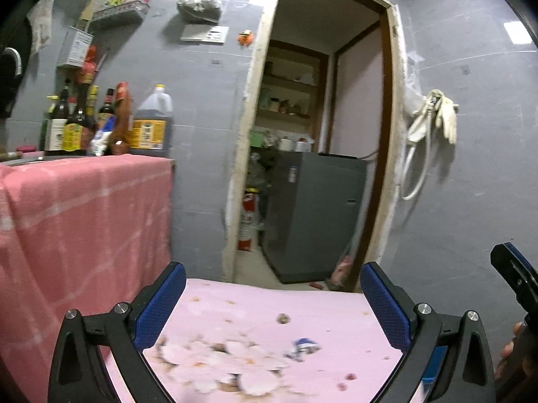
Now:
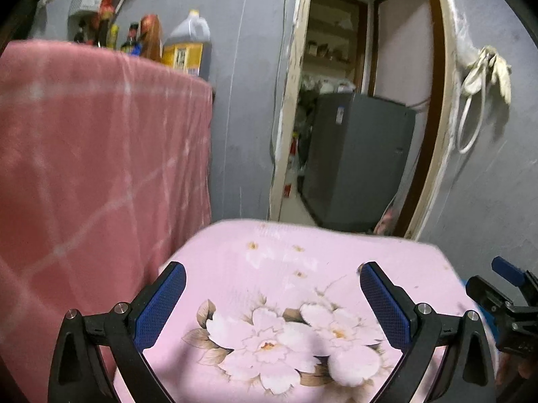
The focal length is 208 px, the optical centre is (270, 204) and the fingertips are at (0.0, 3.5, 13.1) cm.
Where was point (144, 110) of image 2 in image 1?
[117, 203]
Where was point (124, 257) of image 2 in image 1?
[107, 302]
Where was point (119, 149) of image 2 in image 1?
[102, 233]
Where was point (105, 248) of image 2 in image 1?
[96, 295]
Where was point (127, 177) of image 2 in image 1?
[108, 250]
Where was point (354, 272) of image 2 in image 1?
[274, 320]
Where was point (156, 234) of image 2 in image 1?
[128, 286]
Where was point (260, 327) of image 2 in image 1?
[195, 352]
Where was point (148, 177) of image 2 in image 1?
[120, 248]
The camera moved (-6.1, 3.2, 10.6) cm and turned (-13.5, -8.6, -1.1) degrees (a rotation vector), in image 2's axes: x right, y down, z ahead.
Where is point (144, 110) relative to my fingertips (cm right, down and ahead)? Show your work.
Match in image 1: (117, 203)
Lens distortion: too large to triangulate
Depth ~ 18.1 cm
Right of the camera ~ -13.9 cm
Down from the camera ~ -10.4 cm
Offset = (right, down, depth) - fingertips = (-13.9, -10.4, 18.1) - (0.0, 3.5, 13.1) = (-13.9, -13.9, 5.0) cm
Between the fingers? no
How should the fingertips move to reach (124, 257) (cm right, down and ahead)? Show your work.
Match in image 1: (107, 302)
Lens distortion: too large to triangulate
Depth ~ 17.6 cm
Right of the camera ~ -15.7 cm
Down from the camera ~ 5.7 cm
Offset = (right, down, depth) - fingertips = (-15.7, 5.7, 17.6) - (0.0, 3.5, 13.1) = (-15.7, 2.2, 4.5) cm
Between the fingers? no
